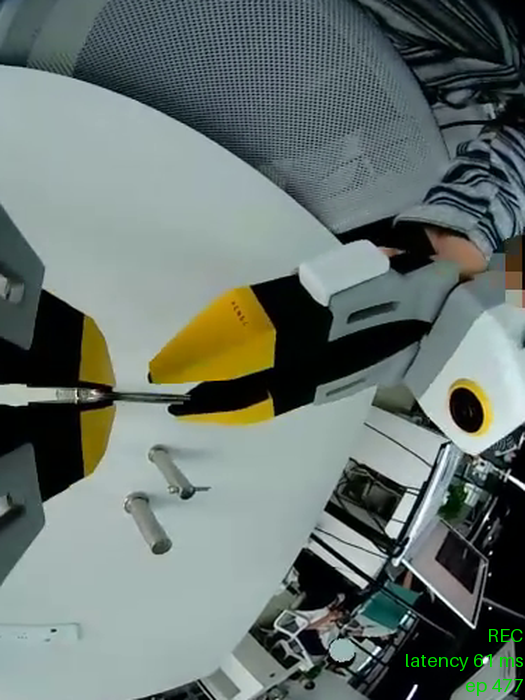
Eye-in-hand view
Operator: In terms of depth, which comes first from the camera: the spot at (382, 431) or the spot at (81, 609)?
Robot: the spot at (81, 609)
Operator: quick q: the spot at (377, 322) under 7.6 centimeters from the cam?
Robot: no
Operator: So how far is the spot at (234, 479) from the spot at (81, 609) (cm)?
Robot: approximately 27.6 centimeters
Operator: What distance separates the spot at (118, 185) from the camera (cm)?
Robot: approximately 17.0 centimeters
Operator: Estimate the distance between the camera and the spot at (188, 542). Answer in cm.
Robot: approximately 29.3 centimeters
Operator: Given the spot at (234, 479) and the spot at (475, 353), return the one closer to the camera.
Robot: the spot at (475, 353)
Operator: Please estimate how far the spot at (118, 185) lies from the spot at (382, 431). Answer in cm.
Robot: approximately 213.5 centimeters
